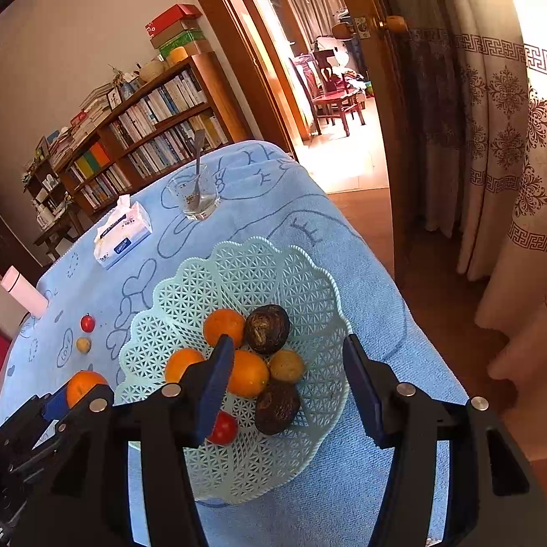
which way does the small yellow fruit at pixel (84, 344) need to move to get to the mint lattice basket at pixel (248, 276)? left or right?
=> Right.
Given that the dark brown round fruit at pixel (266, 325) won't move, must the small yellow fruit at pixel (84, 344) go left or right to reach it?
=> Right.
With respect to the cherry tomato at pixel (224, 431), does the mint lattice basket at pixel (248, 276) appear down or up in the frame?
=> Up.
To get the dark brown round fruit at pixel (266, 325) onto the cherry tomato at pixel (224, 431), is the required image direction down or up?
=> Down.
